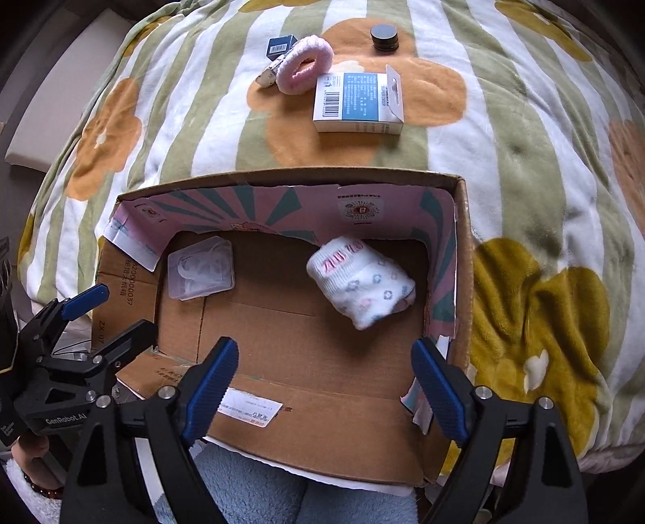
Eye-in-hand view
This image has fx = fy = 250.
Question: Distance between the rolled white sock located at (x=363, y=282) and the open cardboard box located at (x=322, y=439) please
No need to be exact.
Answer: 11 centimetres

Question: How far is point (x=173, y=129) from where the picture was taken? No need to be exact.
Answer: 29 centimetres

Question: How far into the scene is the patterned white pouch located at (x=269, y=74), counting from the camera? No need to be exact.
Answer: 22 centimetres

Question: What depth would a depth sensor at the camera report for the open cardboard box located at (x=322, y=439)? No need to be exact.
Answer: 12 centimetres

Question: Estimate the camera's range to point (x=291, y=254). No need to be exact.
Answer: 22 centimetres

